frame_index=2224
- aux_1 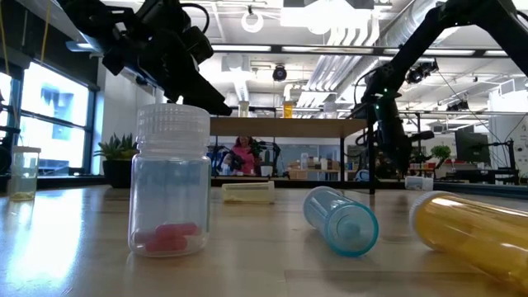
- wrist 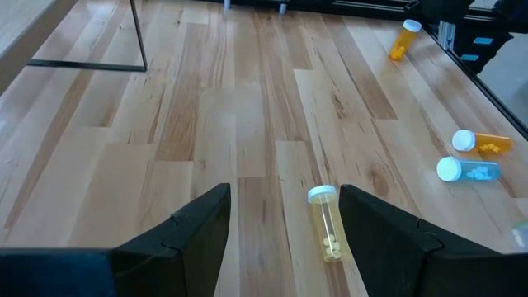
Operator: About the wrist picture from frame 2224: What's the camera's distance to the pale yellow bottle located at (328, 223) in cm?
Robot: 24.9
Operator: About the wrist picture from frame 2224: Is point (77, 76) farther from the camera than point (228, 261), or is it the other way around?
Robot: point (77, 76)
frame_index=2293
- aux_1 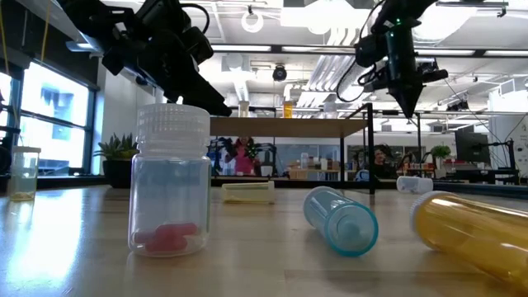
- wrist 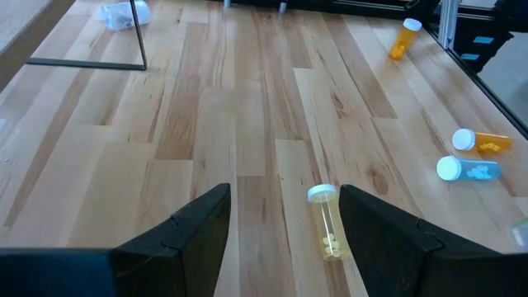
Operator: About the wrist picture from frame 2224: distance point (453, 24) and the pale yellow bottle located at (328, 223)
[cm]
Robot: 50.7
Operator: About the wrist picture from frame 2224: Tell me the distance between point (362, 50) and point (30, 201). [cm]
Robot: 48.7
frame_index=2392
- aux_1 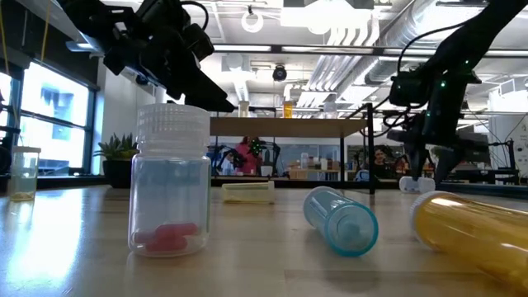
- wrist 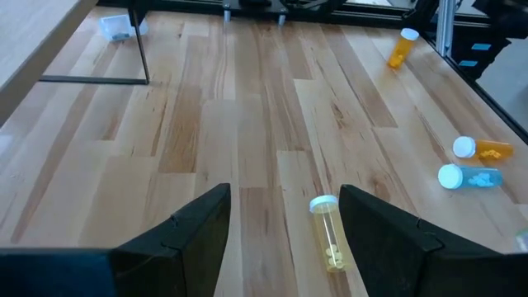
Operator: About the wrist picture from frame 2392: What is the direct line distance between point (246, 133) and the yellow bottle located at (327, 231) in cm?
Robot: 14.3
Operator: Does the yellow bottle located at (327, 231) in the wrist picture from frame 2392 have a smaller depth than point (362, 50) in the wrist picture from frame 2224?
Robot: yes
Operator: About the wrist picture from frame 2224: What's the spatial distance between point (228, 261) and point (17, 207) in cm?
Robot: 18.1
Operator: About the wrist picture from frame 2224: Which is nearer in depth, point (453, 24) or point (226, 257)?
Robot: point (226, 257)
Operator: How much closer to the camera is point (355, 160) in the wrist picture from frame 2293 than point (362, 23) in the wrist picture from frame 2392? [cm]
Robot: 25.8
